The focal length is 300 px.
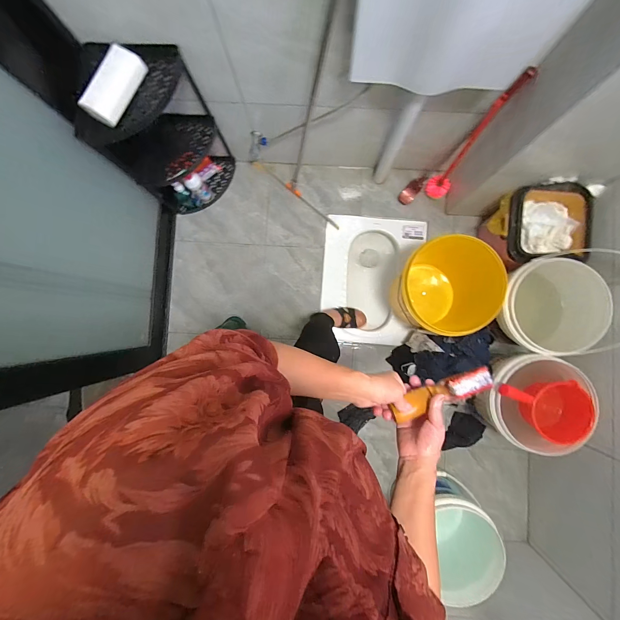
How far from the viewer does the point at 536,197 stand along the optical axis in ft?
3.174

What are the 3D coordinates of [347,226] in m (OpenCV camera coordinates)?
(0.162, -0.356, 1.268)

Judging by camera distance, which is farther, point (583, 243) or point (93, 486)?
point (583, 243)

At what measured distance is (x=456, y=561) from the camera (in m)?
0.976

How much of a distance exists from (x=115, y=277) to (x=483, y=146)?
1320 mm

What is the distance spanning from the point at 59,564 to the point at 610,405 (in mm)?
1227

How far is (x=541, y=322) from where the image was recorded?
1.115 m

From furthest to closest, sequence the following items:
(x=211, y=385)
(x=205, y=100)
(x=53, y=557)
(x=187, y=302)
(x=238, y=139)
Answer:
1. (x=187, y=302)
2. (x=238, y=139)
3. (x=205, y=100)
4. (x=211, y=385)
5. (x=53, y=557)

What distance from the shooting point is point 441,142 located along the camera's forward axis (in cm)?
109.1

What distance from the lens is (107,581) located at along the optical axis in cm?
8.9

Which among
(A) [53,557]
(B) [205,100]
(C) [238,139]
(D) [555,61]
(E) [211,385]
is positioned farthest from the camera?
(C) [238,139]

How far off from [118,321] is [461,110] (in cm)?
135.7

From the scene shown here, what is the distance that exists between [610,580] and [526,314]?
0.827 m

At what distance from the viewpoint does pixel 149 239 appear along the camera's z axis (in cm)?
112.7

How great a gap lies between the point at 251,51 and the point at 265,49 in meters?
0.042

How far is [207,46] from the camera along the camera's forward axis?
30.02 inches

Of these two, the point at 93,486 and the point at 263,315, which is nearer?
the point at 93,486

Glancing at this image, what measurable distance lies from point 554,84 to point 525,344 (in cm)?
70.6

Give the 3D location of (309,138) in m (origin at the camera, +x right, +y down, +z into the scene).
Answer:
(-0.003, -0.652, 1.126)

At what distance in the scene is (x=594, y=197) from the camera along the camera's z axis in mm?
912

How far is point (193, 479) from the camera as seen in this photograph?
0.110 m

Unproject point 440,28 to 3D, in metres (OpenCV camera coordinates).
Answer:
(0.273, -0.589, 0.621)

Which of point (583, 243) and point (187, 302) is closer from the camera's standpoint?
point (583, 243)
